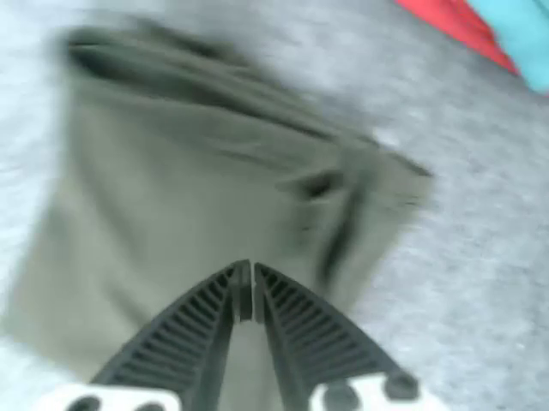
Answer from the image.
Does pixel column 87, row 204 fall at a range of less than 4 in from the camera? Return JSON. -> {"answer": false}
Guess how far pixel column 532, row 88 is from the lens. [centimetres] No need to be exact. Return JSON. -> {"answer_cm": 16}
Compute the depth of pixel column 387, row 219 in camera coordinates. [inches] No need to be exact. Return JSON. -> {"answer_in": 7}
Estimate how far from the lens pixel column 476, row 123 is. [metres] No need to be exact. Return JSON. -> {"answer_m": 0.18}
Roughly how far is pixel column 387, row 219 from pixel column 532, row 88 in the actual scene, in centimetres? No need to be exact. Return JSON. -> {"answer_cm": 8}
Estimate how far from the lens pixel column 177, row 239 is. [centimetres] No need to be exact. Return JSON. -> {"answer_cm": 20}
